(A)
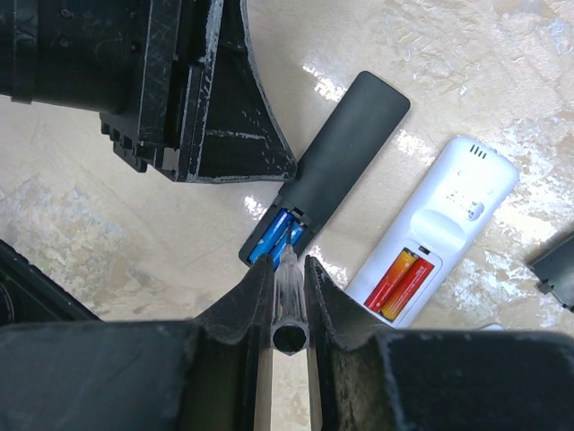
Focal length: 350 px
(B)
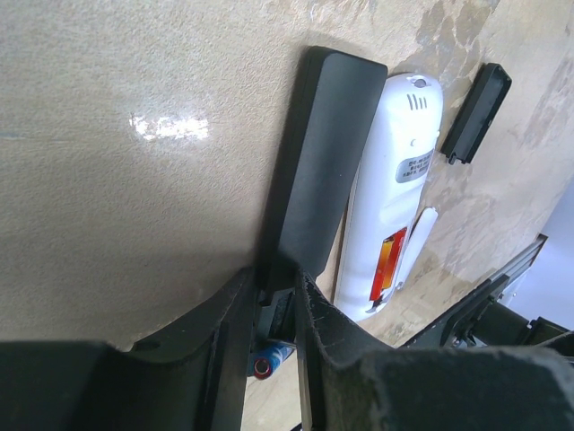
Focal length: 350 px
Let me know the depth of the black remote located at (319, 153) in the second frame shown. The black remote located at (319, 153) in the second frame shown sits about 4.9 inches away.
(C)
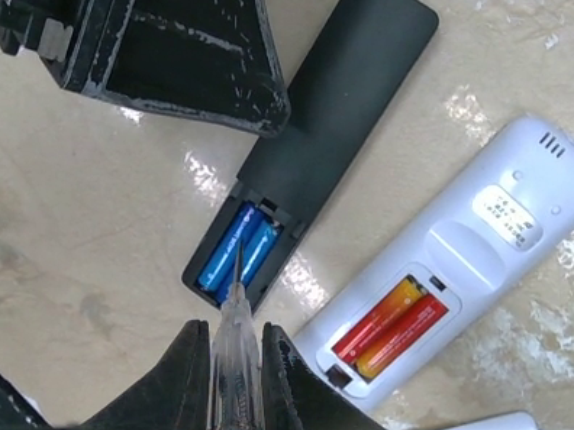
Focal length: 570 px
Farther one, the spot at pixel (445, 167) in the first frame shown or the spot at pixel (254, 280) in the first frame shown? the spot at pixel (445, 167) in the first frame shown
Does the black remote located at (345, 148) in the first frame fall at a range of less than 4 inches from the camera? No.
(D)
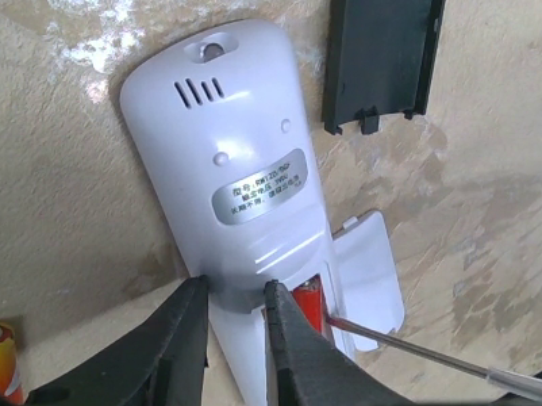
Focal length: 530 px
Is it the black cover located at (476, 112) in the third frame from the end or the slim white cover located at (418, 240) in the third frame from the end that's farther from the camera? It would be the slim white cover.
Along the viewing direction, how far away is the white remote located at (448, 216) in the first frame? I'd say 8.0 inches.
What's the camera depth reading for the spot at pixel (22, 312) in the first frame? That's 11.5 inches.
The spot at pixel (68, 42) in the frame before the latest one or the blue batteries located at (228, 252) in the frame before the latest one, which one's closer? It's the spot at pixel (68, 42) in the frame before the latest one.
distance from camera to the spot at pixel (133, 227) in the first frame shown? Estimated at 10.8 inches.
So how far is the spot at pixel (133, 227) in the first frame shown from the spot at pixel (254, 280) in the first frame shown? Best guess: 7.8 inches.
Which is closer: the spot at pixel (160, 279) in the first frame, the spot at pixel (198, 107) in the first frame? The spot at pixel (198, 107) in the first frame, by the look of it.
